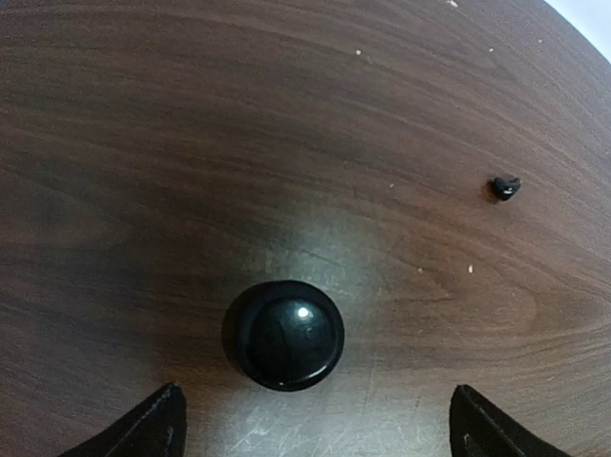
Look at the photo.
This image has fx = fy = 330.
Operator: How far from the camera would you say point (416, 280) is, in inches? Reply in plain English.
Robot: From the lens, point (416, 280) is about 6.7 inches away.
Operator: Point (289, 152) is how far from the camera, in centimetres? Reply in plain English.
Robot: From the viewpoint of this photo, point (289, 152) is 16.5 centimetres away.
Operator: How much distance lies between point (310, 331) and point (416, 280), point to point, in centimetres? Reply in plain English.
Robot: The segment joining point (310, 331) and point (416, 280) has a length of 7.1 centimetres.
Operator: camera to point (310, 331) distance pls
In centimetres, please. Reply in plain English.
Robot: The camera sees point (310, 331) at a depth of 13.3 centimetres.
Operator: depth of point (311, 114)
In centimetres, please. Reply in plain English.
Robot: The distance between the lens and point (311, 114) is 17.2 centimetres.
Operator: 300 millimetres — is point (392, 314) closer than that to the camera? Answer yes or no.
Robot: yes
